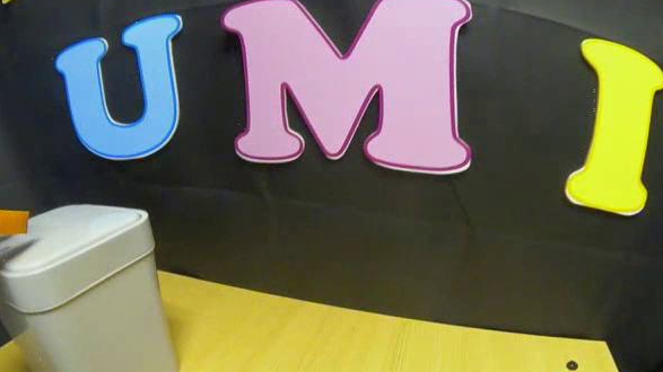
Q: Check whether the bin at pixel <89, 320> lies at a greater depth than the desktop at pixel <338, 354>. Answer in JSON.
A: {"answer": false}
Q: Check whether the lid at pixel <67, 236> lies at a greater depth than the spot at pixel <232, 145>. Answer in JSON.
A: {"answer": false}
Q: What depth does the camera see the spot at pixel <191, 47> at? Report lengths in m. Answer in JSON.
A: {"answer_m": 0.55}
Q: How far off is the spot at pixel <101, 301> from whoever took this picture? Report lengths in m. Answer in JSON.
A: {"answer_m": 0.32}
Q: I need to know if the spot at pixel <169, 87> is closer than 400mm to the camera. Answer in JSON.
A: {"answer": false}
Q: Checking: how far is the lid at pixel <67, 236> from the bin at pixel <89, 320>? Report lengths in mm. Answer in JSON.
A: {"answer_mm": 114}
